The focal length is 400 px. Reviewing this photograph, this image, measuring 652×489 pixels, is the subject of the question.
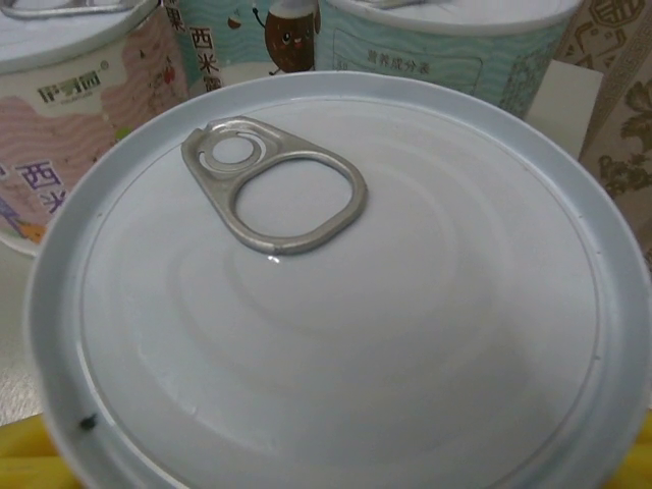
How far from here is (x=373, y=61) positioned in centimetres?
10.3

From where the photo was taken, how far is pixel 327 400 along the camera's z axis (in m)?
0.069

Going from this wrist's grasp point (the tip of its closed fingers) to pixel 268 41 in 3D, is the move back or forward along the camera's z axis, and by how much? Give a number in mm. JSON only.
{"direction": "forward", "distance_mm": 56}

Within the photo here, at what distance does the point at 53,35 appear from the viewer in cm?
8.7

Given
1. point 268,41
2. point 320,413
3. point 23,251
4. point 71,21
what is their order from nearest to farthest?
point 320,413, point 71,21, point 23,251, point 268,41

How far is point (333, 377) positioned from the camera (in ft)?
0.235

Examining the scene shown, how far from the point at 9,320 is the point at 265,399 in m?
0.089

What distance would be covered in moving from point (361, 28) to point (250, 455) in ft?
0.319

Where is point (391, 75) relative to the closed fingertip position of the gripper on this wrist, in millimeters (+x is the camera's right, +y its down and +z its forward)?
(15, -79, 10)

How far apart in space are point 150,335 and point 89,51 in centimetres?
6.4

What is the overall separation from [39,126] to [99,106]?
14mm

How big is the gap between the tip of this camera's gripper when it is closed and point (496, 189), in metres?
0.063

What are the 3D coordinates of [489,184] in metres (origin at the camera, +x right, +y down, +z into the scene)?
(0.039, -0.014, 0.097)

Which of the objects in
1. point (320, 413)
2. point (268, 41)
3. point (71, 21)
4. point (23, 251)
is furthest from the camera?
point (268, 41)

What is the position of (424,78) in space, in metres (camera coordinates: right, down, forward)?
(0.024, -0.042, 0.101)

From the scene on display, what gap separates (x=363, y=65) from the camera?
10.6 centimetres

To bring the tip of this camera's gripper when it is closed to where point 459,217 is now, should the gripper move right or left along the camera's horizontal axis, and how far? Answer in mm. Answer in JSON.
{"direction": "right", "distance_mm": 30}

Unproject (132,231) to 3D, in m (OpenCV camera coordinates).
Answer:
(-0.046, -0.003, 0.093)

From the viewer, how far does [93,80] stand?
91 mm

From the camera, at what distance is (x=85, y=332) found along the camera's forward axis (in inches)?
3.06

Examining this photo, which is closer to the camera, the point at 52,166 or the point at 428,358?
the point at 428,358

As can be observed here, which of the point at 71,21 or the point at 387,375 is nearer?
the point at 387,375

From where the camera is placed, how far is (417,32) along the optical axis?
0.306 feet

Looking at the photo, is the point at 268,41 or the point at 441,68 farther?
the point at 268,41

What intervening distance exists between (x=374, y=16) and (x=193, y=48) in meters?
0.082

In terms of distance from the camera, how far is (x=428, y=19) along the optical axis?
0.093 metres
